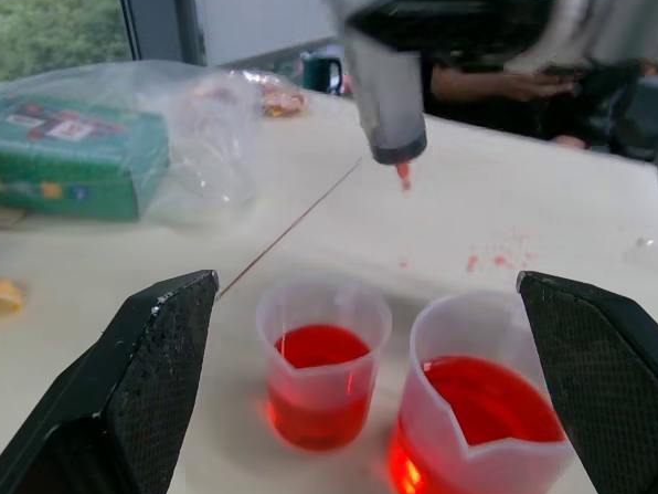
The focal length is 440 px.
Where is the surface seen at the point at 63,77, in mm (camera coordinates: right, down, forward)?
(-297, -189, 487)

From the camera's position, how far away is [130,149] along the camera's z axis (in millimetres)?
427

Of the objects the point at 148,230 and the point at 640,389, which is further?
the point at 148,230

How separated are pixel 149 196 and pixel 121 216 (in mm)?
34

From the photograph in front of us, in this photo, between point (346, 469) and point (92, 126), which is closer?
point (346, 469)

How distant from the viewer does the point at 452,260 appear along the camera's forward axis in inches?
16.69

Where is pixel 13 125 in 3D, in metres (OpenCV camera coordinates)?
(-0.307, -0.119, 0.423)

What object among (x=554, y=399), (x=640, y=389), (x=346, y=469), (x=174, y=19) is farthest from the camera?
(x=174, y=19)

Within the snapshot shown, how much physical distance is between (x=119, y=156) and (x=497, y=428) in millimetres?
386

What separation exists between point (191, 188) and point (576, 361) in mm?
447

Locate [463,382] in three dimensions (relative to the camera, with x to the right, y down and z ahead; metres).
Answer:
(0.078, 0.080, 0.255)

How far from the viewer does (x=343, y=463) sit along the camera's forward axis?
0.853 ft

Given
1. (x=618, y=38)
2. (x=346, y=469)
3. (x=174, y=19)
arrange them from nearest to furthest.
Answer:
(x=618, y=38) < (x=346, y=469) < (x=174, y=19)

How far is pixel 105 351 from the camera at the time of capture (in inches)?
2.51

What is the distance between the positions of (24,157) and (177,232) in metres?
0.148

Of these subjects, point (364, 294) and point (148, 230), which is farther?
point (148, 230)

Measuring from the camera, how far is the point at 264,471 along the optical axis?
0.833ft

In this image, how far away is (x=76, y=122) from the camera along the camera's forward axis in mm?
449

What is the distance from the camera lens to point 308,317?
0.276 metres

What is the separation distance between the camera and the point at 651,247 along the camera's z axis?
1.546 ft

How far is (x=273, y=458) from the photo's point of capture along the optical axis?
0.261 metres

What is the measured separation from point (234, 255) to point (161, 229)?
8.6cm

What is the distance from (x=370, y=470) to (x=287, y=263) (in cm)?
20.0
